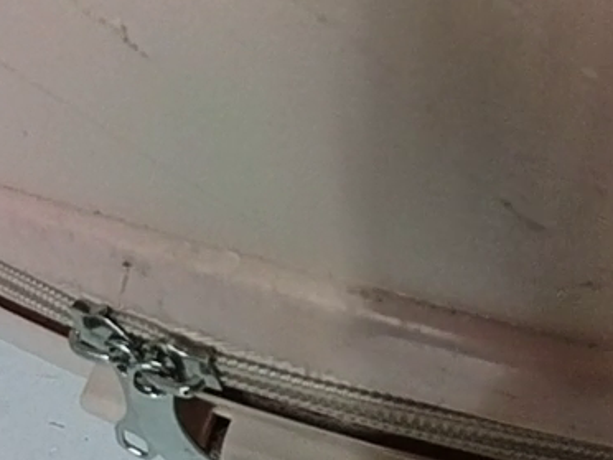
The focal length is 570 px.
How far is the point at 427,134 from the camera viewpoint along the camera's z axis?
5.4 centimetres

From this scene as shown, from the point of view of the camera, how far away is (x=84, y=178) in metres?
0.080

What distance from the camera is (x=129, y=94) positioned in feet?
0.215

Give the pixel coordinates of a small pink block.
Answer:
(287,459)

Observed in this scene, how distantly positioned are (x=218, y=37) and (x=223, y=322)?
0.045 meters

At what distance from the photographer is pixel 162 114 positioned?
0.066m

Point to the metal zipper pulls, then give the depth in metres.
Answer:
(147,393), 0.098 metres

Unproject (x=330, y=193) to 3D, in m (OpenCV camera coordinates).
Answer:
(0.003, -0.004, 0.064)

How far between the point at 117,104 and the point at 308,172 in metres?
0.026

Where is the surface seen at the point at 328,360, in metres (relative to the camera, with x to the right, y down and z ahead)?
(0.003, 0.019, 0.081)

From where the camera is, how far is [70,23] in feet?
0.200

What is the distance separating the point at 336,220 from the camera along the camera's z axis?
0.218ft

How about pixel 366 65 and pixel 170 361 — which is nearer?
pixel 366 65

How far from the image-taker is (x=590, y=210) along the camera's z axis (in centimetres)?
5.2

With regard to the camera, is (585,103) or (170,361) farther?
(170,361)

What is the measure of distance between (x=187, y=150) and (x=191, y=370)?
4.1 cm

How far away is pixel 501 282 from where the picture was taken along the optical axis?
6.3 cm
